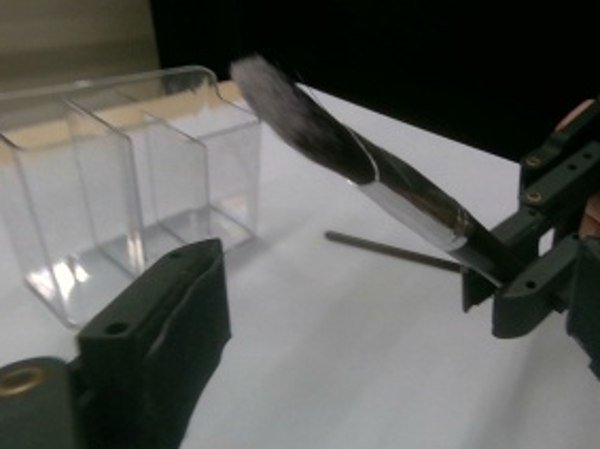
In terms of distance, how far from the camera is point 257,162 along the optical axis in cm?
28.5

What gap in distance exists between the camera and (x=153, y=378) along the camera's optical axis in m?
0.066

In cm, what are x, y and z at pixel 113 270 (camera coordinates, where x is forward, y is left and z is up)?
(24.3, 9.3, -2.3)

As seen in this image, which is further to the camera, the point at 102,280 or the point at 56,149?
the point at 102,280

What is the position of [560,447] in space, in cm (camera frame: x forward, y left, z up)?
(20.3, -12.4, -10.7)

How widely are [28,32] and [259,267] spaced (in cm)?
134.6

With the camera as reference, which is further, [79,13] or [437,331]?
[79,13]

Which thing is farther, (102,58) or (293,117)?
(102,58)

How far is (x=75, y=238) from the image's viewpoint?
8.64 inches

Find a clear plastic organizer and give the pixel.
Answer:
(117,181)

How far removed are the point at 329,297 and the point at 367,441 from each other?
0.308 ft

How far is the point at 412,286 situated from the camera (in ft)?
0.955

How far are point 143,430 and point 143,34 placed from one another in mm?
1681

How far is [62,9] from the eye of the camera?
4.430 ft

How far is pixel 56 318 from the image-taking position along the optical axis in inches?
9.83

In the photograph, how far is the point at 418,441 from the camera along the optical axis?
7.99 inches

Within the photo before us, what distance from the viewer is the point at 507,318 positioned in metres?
0.138

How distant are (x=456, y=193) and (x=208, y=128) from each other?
0.223 meters
